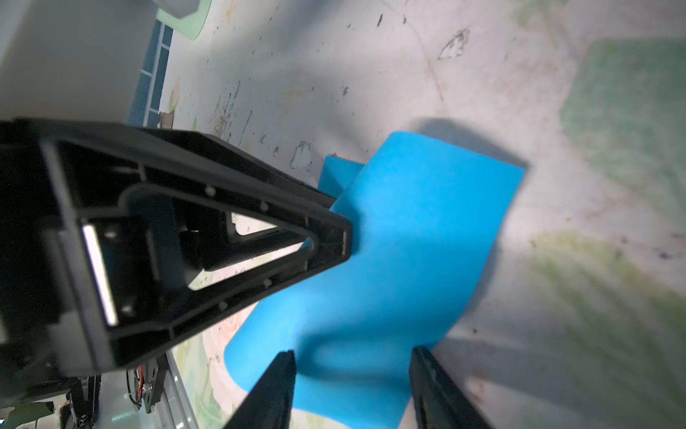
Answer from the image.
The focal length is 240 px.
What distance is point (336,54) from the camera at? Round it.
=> Roughly 15 cm
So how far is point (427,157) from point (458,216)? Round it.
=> Roughly 2 cm
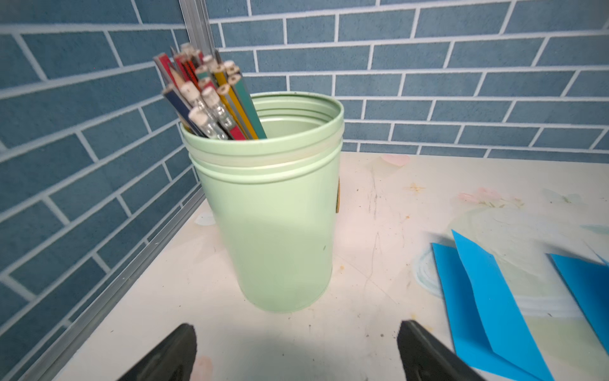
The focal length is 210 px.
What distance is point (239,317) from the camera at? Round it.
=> Roughly 20 cm
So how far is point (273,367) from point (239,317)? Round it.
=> Roughly 5 cm
